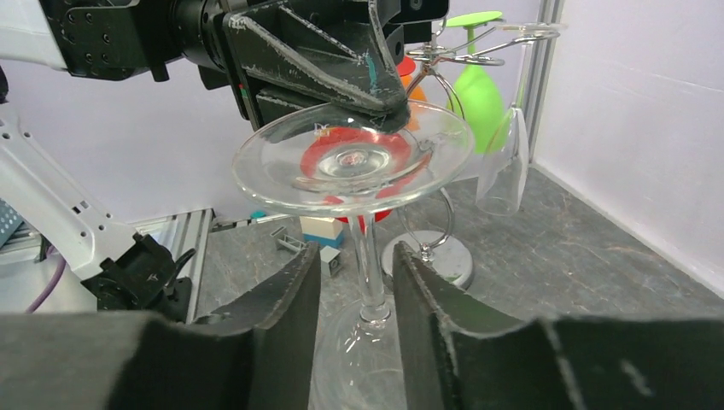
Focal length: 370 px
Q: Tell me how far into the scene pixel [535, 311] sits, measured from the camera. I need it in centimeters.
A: 49 cm
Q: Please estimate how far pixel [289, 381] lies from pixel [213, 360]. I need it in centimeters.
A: 4 cm
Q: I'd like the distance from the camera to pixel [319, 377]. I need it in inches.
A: 17 in
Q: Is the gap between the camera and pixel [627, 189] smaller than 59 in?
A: yes
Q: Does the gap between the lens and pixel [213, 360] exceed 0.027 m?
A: yes
